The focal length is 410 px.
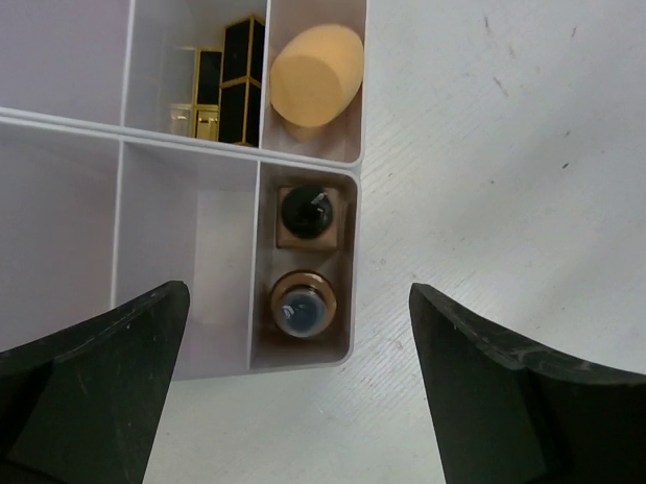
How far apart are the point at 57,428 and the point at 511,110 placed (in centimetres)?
29.7

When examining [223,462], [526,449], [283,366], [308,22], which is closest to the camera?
[526,449]

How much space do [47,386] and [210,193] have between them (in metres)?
0.202

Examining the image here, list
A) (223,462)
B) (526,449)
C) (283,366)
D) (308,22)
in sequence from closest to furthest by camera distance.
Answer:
(526,449)
(283,366)
(308,22)
(223,462)

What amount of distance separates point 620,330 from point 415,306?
0.217 metres

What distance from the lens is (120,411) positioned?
0.099m

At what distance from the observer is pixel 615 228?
0.279m

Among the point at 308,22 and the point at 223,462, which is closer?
the point at 308,22

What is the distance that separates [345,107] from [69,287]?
21.0cm

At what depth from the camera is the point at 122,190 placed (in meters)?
0.156

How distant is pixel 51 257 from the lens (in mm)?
262

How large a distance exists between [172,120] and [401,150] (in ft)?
0.477

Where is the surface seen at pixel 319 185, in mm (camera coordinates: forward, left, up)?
(205, 2, 28)

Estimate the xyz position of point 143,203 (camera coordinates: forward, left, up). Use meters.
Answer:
(0.172, 0.077, 0.016)

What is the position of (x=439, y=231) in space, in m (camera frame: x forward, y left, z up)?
(0.274, -0.077, 0.007)

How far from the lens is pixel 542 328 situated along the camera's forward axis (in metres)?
0.275

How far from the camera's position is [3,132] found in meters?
0.142

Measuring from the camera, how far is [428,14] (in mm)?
279

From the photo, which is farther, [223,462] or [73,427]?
[223,462]

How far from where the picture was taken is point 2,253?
26.0 cm

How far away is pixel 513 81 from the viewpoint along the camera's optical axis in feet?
0.916

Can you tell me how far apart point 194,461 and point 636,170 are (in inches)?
13.92

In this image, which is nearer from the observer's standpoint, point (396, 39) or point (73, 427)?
point (73, 427)
